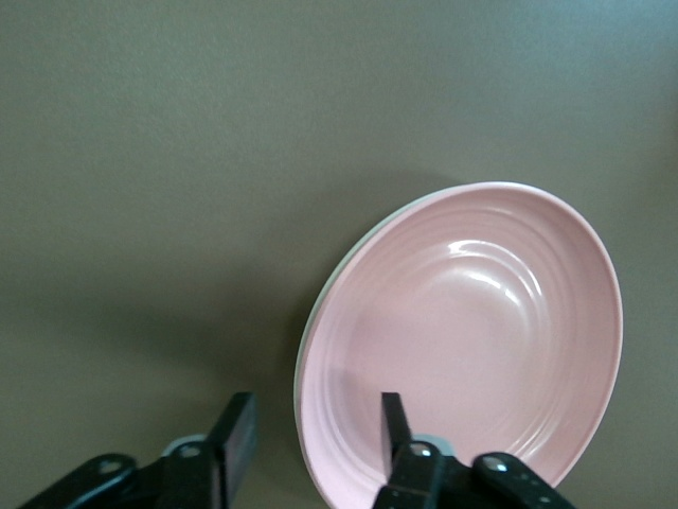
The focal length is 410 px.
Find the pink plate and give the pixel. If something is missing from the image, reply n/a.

(477, 329)

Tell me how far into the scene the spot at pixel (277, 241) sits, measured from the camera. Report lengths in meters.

about 0.202 meters

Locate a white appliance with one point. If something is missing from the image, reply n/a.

n/a

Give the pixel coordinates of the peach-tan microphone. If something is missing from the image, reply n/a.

n/a

